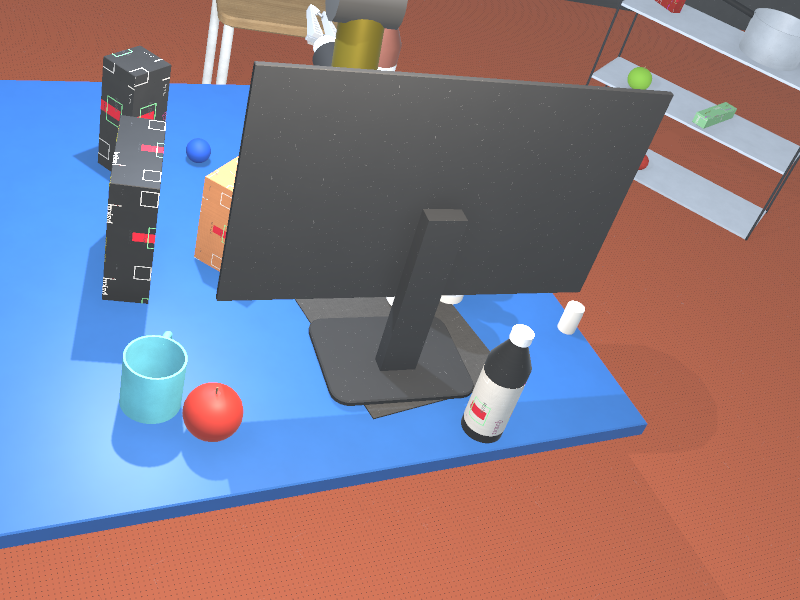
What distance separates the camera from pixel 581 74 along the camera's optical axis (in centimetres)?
395.7

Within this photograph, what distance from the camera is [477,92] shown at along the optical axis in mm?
1125

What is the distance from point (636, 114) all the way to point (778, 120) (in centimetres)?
320.2

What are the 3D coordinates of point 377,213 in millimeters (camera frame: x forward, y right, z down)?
(1204, -28, -109)

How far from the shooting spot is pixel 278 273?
4.008 ft

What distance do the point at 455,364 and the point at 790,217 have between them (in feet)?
8.064

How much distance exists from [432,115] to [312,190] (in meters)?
0.168

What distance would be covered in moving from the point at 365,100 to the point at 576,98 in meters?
0.272

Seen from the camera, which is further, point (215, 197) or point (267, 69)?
point (215, 197)

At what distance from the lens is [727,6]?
4753 mm

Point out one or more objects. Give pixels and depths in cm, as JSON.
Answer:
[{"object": "mug", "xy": [148, 391], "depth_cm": 117.6}, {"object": "box", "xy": [133, 209], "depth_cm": 126.6}]

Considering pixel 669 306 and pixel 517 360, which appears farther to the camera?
pixel 669 306

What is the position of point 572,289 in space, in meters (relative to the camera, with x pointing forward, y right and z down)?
(1.421, 0.255, -0.016)

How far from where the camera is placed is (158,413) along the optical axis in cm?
120.6

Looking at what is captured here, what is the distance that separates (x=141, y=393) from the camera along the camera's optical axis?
1179 millimetres

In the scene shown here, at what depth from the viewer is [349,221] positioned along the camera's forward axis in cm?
119.9

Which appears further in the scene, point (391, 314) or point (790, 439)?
point (790, 439)

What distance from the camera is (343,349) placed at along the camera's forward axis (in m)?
1.387
